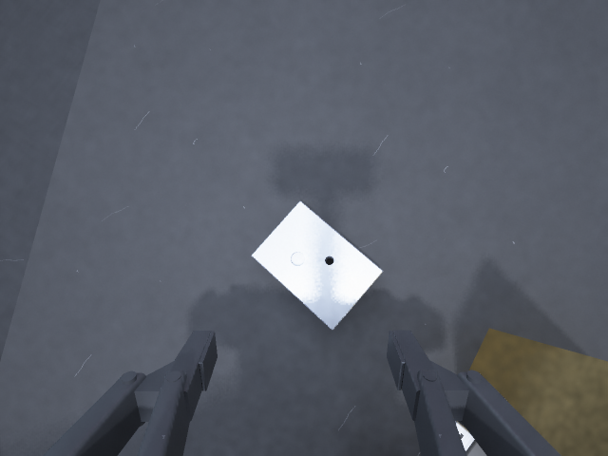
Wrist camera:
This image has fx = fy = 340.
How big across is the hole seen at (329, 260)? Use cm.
0.5 centimetres

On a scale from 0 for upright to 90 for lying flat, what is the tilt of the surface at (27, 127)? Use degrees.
90 deg

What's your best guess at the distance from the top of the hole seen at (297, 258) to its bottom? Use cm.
0.4 centimetres

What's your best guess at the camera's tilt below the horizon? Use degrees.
79 deg

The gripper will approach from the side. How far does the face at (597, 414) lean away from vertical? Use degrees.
0 deg

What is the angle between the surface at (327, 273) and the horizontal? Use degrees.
0 deg

